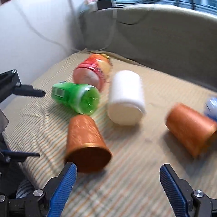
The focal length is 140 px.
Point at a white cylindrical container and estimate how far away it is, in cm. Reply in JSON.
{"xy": [127, 100], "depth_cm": 22.4}
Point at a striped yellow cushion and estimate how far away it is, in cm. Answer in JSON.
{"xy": [139, 201], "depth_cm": 18.3}
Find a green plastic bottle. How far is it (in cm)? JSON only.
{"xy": [76, 98], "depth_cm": 26.5}
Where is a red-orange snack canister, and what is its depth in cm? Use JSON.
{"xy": [93, 73], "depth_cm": 30.0}
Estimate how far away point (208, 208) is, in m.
0.06
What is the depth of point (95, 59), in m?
0.32
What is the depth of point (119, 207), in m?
0.18
